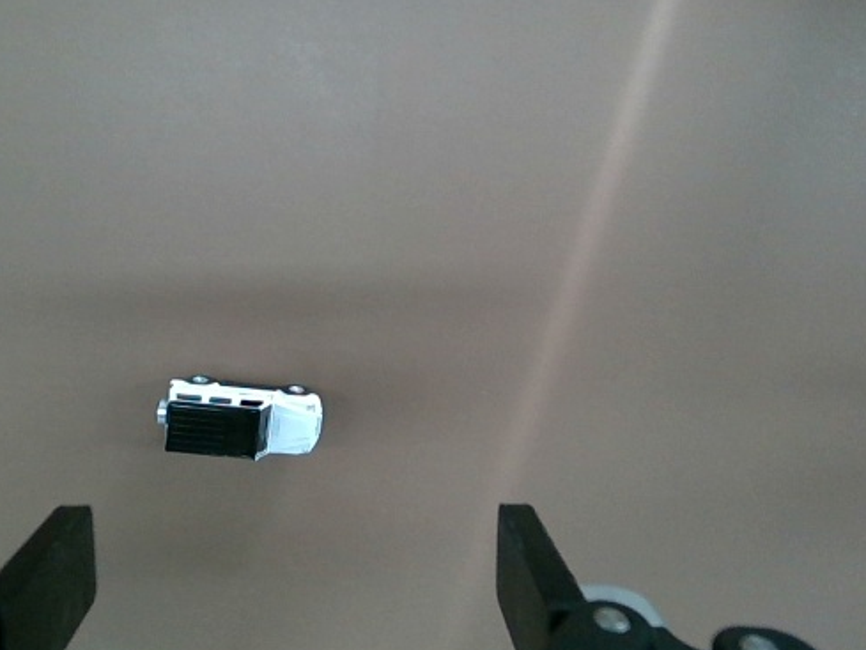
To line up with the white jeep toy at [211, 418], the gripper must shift left.
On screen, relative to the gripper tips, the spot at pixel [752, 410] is higher.
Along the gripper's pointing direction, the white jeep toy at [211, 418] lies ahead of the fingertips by 36.8 centimetres.
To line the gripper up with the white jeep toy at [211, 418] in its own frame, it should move 9.1 centimetres to the left and 9.6 centimetres down.
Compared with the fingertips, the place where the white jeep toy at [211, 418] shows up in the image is higher.
